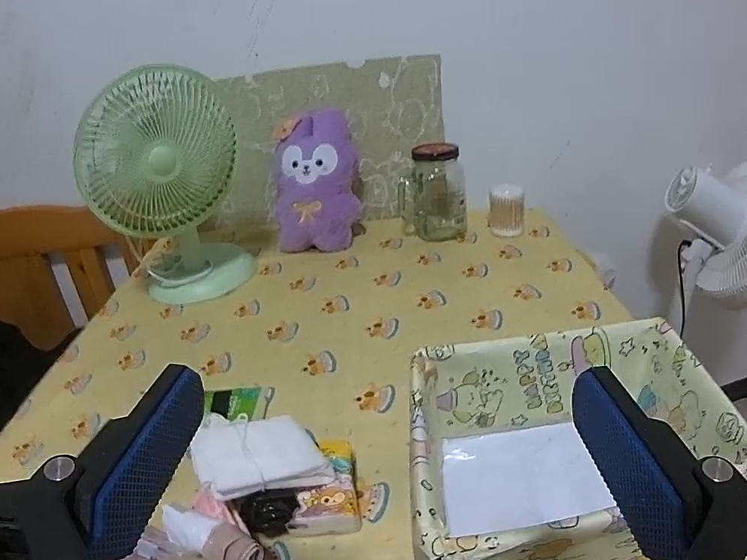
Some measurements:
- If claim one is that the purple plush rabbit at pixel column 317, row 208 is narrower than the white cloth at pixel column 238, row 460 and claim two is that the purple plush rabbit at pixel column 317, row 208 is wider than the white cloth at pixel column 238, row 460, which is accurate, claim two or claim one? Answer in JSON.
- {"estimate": "claim two"}
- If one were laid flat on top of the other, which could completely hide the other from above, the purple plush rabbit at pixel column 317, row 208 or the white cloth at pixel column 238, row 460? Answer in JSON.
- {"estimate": "the purple plush rabbit"}
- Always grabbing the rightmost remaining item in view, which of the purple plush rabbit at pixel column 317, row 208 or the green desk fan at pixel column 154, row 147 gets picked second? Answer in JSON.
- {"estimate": "the green desk fan"}
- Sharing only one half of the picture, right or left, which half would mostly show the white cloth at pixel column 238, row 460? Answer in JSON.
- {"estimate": "left"}
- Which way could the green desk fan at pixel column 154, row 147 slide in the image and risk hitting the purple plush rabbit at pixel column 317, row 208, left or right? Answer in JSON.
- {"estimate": "right"}
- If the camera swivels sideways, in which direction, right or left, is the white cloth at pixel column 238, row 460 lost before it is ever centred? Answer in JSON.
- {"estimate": "right"}
